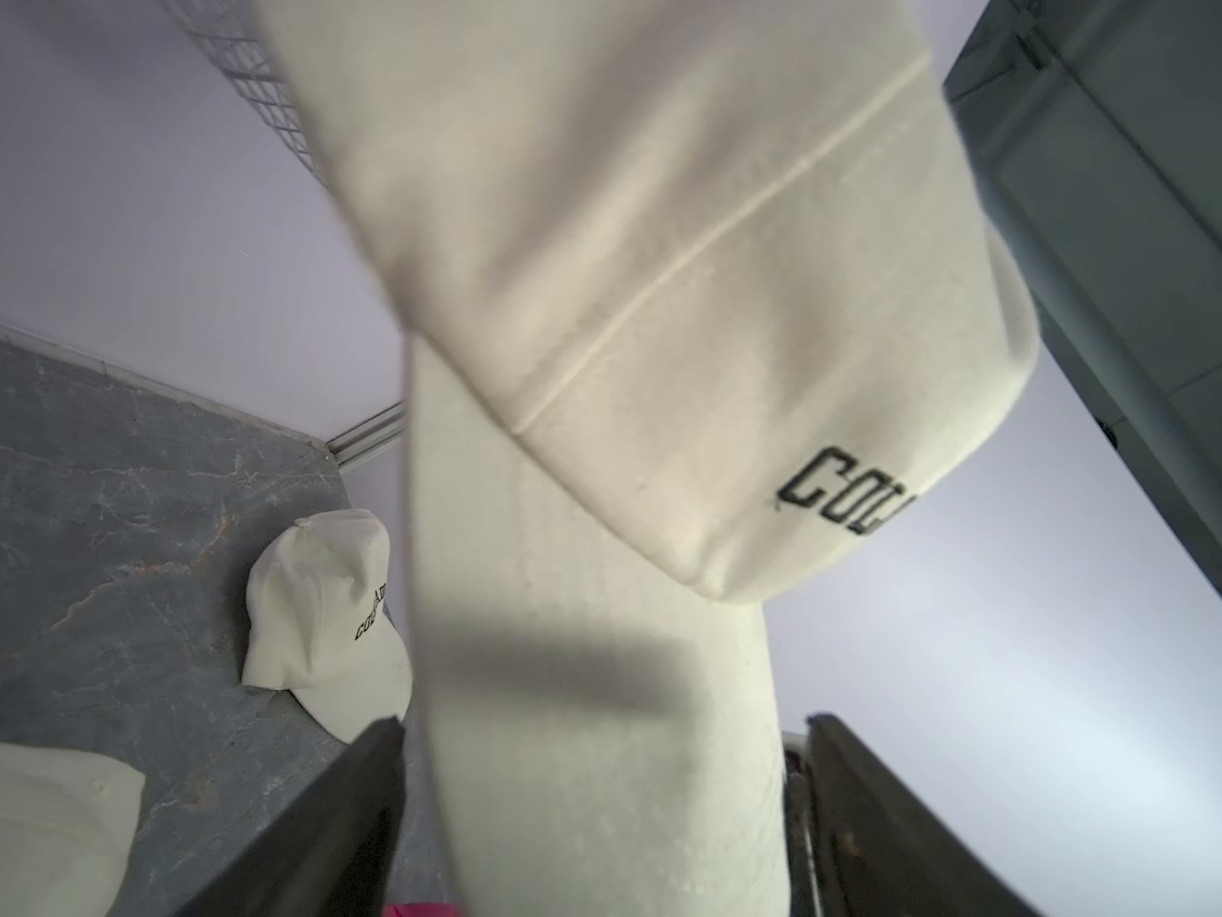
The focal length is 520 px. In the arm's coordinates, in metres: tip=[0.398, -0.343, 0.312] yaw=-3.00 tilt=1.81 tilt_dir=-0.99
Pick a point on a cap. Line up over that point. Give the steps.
Cap: at (329, 654)
Spot straight below the gripper: below the image
Gap right in the image ≈ -0.024 m
Gap up in the image ≈ 0.359 m
Image right, in the arm's axes = (cos(yaw), sin(yaw)) = (cos(-3.00), sin(-3.00)) = (-0.990, -0.141)
Image up, in the arm's axes = (-sin(yaw), cos(yaw)) = (0.141, -0.990)
Move = gap right * image right + gap up * image up = -0.024 * (-0.990, -0.141) + 0.359 * (0.141, -0.990) = (0.074, -0.352) m
Target = tip + move = (0.398, -0.343) + (0.074, -0.352) = (0.472, -0.695) m
Length of the move = sqrt(0.074^2 + (-0.352)^2) = 0.360 m
Already lined up (within 0.02 m)? 0.360 >= 0.02, so no
